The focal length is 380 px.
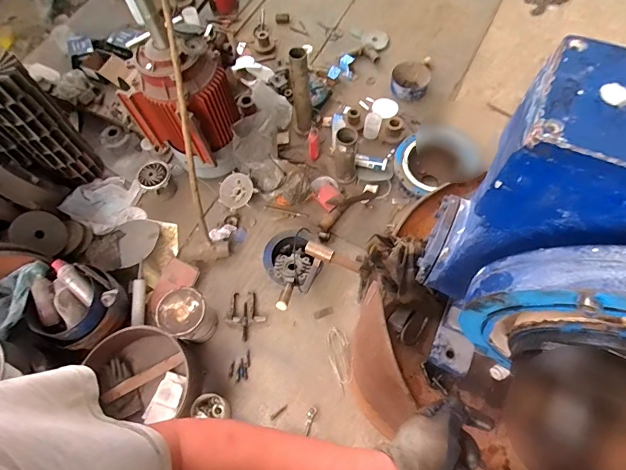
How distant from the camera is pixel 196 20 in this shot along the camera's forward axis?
206.0 cm

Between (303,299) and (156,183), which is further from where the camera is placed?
(156,183)

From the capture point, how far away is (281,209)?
176.2 centimetres

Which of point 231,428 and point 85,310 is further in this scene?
point 85,310

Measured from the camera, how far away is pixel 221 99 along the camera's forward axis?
1516 mm

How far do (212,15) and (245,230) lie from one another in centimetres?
152.1

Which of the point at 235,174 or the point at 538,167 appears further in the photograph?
the point at 235,174

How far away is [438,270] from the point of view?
1.811ft

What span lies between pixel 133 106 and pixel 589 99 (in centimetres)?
151.4

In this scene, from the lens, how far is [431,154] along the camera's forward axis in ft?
5.984

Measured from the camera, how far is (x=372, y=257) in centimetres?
63.5

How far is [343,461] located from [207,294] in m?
1.305

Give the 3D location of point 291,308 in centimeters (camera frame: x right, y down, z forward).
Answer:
(-9.0, 29.9, 156.4)

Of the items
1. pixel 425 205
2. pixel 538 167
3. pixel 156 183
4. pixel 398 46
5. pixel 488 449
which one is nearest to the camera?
pixel 538 167

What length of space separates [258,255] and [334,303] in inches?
15.70

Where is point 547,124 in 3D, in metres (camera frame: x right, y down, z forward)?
(0.179, -0.085, 0.299)

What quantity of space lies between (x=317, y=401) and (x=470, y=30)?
2185 millimetres

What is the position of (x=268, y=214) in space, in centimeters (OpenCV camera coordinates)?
(-20.3, -9.5, 175.4)

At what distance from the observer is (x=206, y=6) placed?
236.2 cm

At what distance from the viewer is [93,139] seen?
1.959 m

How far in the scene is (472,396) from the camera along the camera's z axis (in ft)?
2.014

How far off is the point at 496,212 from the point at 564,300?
0.105 meters

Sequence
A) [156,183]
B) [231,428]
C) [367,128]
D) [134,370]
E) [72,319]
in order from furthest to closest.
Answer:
[367,128] > [156,183] > [134,370] > [72,319] > [231,428]
